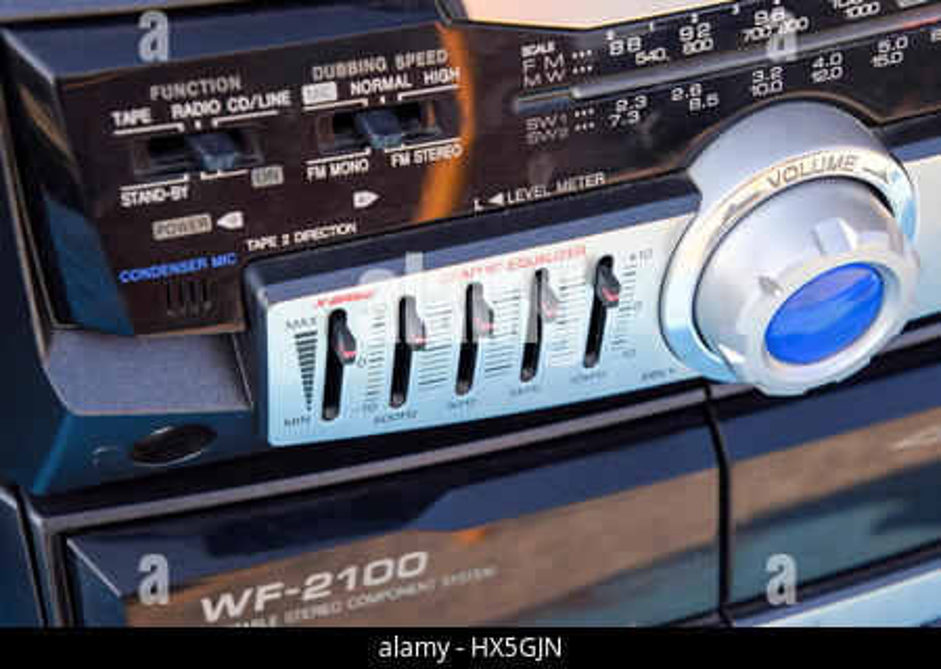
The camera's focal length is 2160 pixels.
Calculate the distance from the slider lever near (479, 314) to the point at (582, 201). A rough figure will do. Tell me briefly.
Answer:
Around 3 cm, point to point.
Using depth, how far is the blue knob center near (827, 314) from the slider slot near (601, 308)? A rough figure will do. Tell me briefly.
Answer:
5 cm or so.
Tell me the distance from the viewpoint to the slider lever near (479, 314). A rough figure will do. Tell me briefly.
Answer:
About 42 cm.
For this image, determine the depth of the slider slot near (601, 308). A rough figure will do. Tell me briefly.
Answer:
It's 43 cm away.
Camera distance of the blue knob center? A rough figure will do. Tell me briefly.
Answer:
Estimated at 44 cm.
Which sits closer to the camera, the point at (758, 419) or the point at (42, 197), in this frame? Tell me briefly.
Answer:
The point at (42, 197) is closest.
